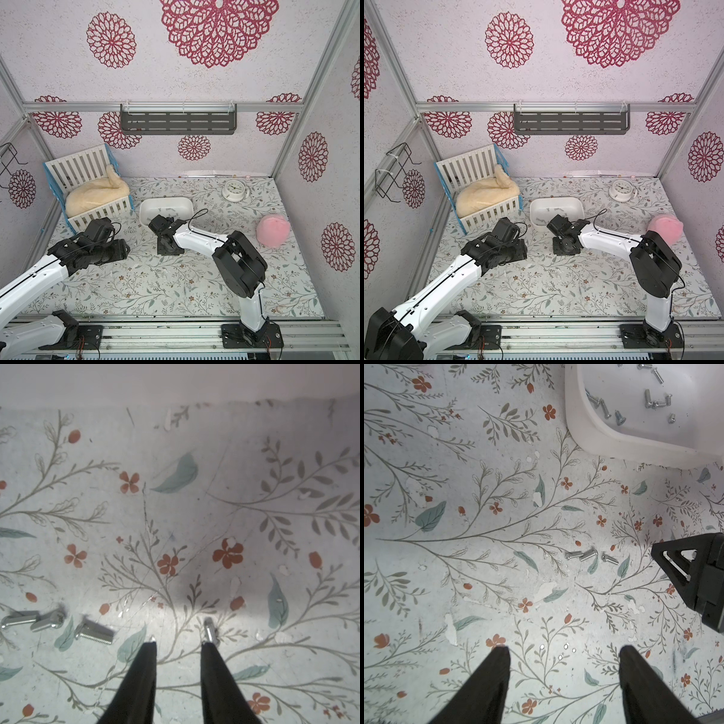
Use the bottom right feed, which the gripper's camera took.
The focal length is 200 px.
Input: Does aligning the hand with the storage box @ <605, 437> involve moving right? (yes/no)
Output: yes
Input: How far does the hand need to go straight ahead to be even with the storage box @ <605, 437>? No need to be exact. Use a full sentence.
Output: The gripper's remaining advance to be level with the storage box @ <605, 437> is 6 in.
